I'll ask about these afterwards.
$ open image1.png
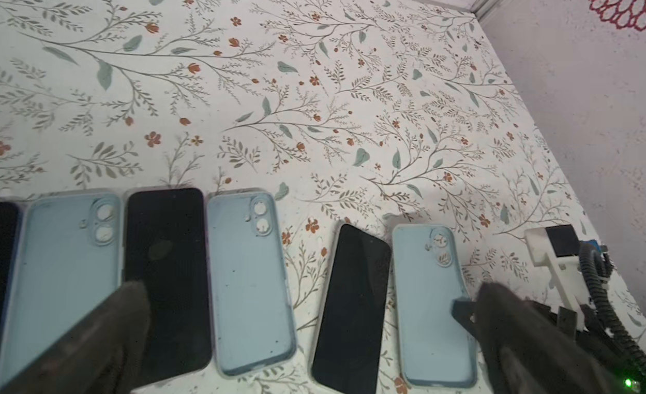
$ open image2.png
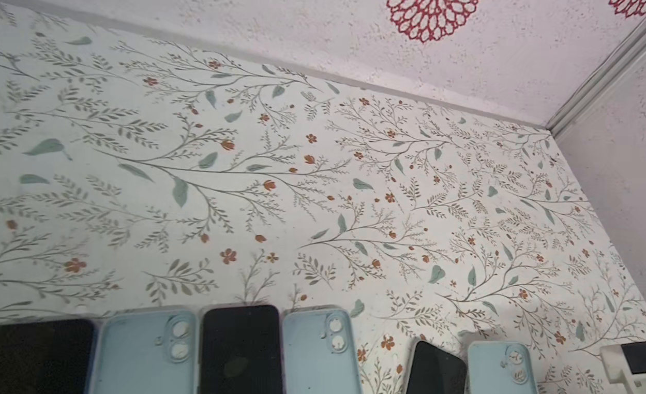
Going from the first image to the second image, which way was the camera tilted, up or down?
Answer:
up
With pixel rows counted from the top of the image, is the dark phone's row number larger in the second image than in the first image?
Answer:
yes
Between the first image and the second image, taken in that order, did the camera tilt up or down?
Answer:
up
